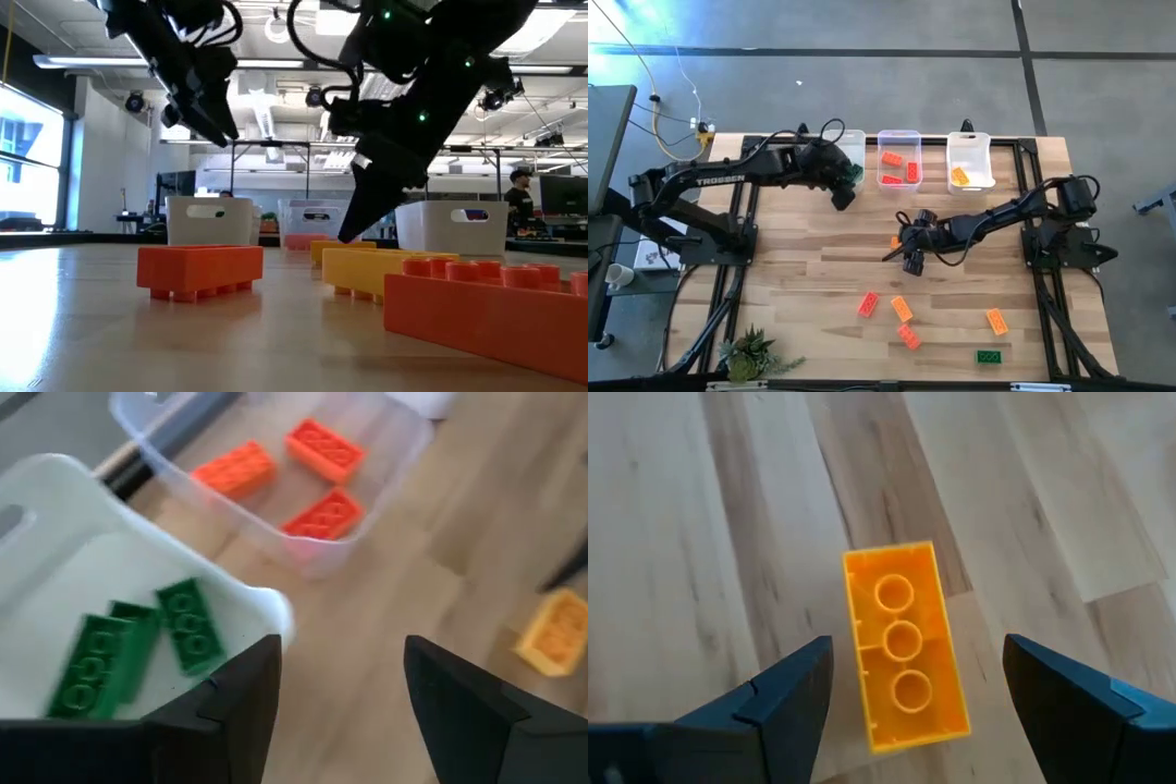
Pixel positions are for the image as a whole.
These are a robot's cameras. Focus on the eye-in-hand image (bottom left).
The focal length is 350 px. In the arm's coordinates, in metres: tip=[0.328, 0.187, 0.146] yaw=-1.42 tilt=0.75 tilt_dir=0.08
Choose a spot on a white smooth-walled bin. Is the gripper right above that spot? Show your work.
White smooth-walled bin: at (63, 556)
Where the gripper would land: (316, 704)
Error right in the picture: about -0.198 m
Error up in the picture: about 0.106 m
Picture right, in the arm's axes = (cos(yaw), sin(yaw)) = (cos(-1.42), sin(-1.42)) = (0.150, -0.989)
Picture up, in the arm's axes = (-sin(yaw), cos(yaw)) = (0.989, 0.150)
Move = error right * picture right + error up * picture up = -0.198 * (0.150, -0.989) + 0.106 * (0.989, 0.150) = (0.075, 0.212) m
New position = tip + move = (0.328, 0.187) + (0.075, 0.212) = (0.403, 0.399) m
Distance to move = sqrt(0.075^2 + 0.212^2) = 0.225 m
Lined up (within 0.02 m)? 0.225 >= 0.02, so no
